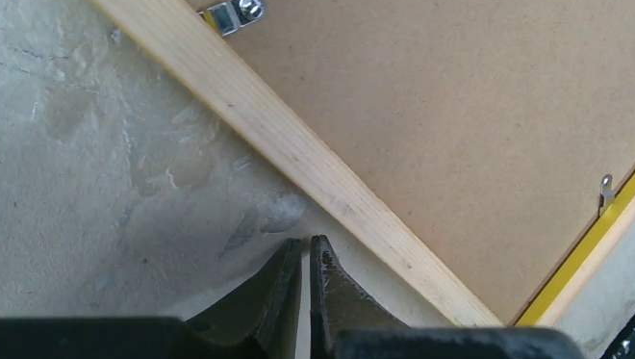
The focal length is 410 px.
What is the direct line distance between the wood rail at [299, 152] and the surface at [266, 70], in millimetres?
26 mm
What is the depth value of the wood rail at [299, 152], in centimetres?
12.1 cm
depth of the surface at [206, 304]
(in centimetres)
14.4 cm
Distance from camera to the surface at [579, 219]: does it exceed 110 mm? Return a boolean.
true
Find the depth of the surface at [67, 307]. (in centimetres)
12.6 cm
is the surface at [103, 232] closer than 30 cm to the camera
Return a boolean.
true
